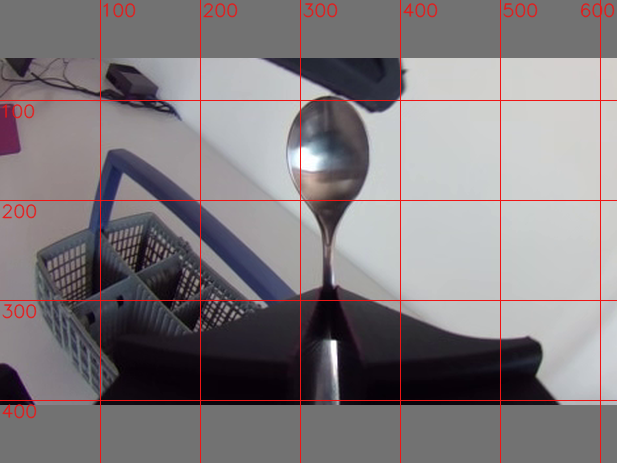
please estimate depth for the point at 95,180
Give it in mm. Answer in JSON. {"value_mm": 439}
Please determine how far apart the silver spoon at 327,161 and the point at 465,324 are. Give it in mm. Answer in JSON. {"value_mm": 718}
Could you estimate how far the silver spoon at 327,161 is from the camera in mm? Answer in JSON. {"value_mm": 88}
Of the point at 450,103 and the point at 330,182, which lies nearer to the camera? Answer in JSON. {"value": "point at 330,182"}
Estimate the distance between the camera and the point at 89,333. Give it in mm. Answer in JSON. {"value_mm": 200}
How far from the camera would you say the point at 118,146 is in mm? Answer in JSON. {"value_mm": 560}
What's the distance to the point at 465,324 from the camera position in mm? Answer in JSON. {"value_mm": 642}
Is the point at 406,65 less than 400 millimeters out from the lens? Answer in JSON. {"value": false}
